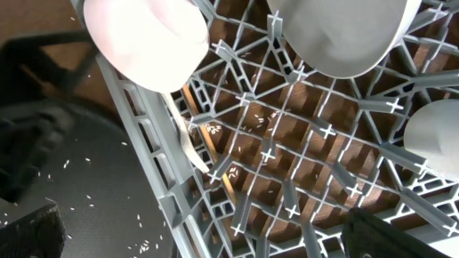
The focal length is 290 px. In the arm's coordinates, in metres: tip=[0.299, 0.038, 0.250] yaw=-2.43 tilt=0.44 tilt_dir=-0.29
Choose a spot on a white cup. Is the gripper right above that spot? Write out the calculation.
White cup: at (451, 138)
Going straight down, the gripper lands at: (253, 133)
Gap right in the image ≈ 0.157 m
Gap up in the image ≈ 0.011 m
Image right, in the arm's axes = (cos(yaw), sin(yaw)) = (cos(-2.43), sin(-2.43)) = (-0.757, -0.653)
Image up, in the arm's axes = (-sin(yaw), cos(yaw)) = (0.653, -0.757)
Move = gap right × image right + gap up × image up = 0.157 × (-0.757, -0.653) + 0.011 × (0.653, -0.757) = (-0.112, -0.111) m
Goal = tip + move = (0.299, 0.038) + (-0.112, -0.111) = (0.187, -0.073) m
Length of the move = √((-0.112)² + (-0.111)²) = 0.158 m
Lined up (within 0.02 m)? 0.158 ≥ 0.02, so no
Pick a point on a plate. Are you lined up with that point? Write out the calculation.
Plate: at (344, 10)
Going straight down, the gripper lands at: (253, 133)
Gap right in the image ≈ 0.075 m
Gap up in the image ≈ 0.111 m
Image right, in the arm's axes = (cos(yaw), sin(yaw)) = (cos(-2.43), sin(-2.43)) = (-0.757, -0.653)
Image up, in the arm's axes = (-sin(yaw), cos(yaw)) = (0.653, -0.757)
Move = gap right × image right + gap up × image up = 0.075 × (-0.757, -0.653) + 0.111 × (0.653, -0.757) = (0.016, -0.133) m
Goal = tip + move = (0.299, 0.038) + (0.016, -0.133) = (0.315, -0.095) m
Length of the move = √(0.016² + (-0.133)²) = 0.134 m
Lined up (within 0.02 m)? 0.134 ≥ 0.02, so no
